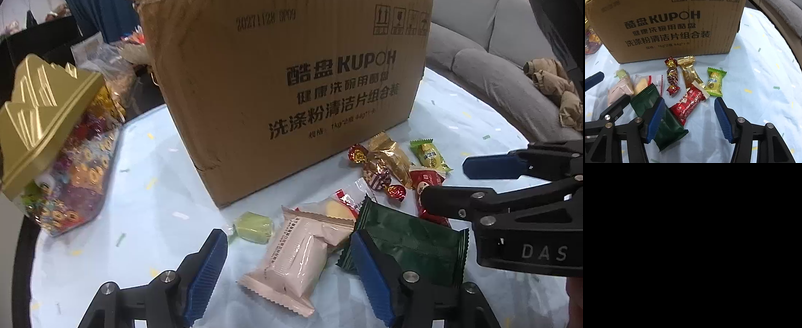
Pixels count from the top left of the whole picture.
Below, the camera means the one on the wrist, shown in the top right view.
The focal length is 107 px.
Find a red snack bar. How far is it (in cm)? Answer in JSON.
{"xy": [688, 104], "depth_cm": 13.5}
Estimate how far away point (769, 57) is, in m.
0.186
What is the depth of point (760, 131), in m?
0.061
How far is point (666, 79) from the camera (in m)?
0.173
